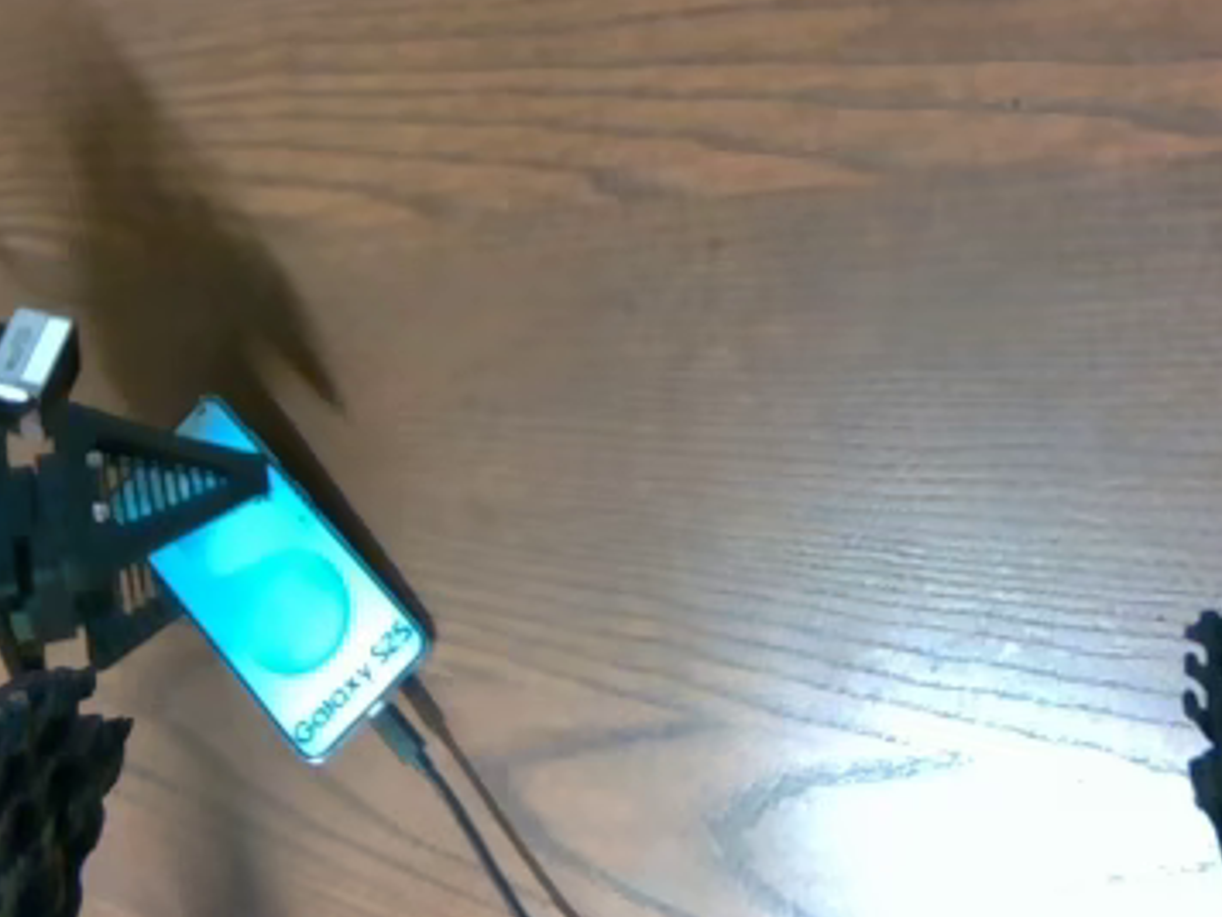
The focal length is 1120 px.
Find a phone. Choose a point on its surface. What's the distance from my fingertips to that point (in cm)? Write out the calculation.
Where the fingertips would meet: pixel (605, 733), depth ≈ 9.5 cm
Phone: pixel (317, 637), depth ≈ 42.9 cm
Ahead = object depth - fingertip depth = 42.9 - 9.5 = 33.4 cm
Right of the fingertips ≈ -11.2 cm
Down from the fingertips ≈ 8.6 cm
Straight-line distance = √(ahead² + right² + down²) = √(33.4² + (-11.2)² + 8.6²) = 36.3 cm
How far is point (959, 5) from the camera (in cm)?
33.4
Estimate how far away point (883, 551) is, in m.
0.350
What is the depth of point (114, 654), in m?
0.443
